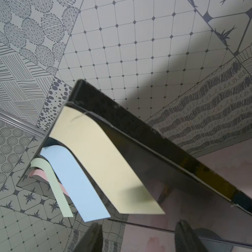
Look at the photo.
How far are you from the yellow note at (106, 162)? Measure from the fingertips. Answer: 4 cm
